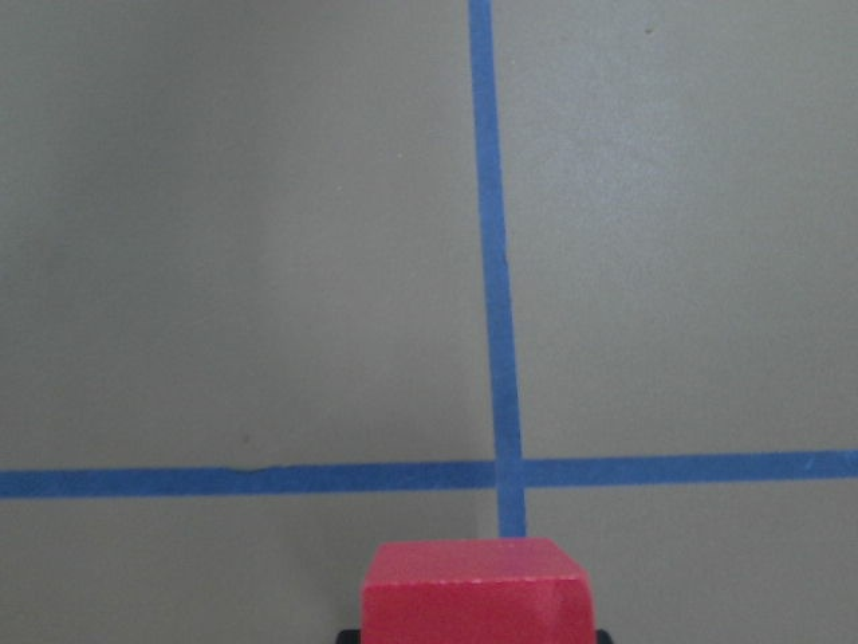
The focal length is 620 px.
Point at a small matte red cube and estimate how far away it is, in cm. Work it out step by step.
Pixel: (475, 591)
Opposite edges: (362, 591), (590, 591)
Size in pixels = 590 − 362 = 228 px
Real size ≈ 5.2 cm
Depth = focal length × real size / size in pixels = 620 × 5.2 / 228 = 14.1 cm
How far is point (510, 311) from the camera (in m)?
0.243
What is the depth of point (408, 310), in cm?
24.3
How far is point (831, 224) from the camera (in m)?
0.251
